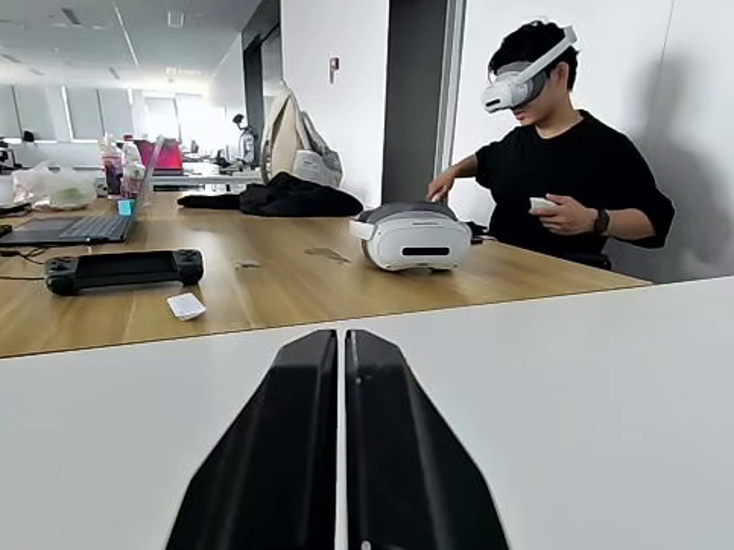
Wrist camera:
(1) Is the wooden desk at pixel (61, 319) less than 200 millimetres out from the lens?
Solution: No
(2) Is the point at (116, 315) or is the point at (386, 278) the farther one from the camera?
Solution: The point at (386, 278) is the farther one.
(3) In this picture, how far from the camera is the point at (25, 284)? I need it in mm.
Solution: I'd estimate 608 millimetres.
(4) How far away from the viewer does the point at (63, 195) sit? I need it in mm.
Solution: That's 1277 millimetres.
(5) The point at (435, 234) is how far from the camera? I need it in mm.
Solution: I'd estimate 738 millimetres.
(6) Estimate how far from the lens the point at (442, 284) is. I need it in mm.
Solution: Close to 703 millimetres.
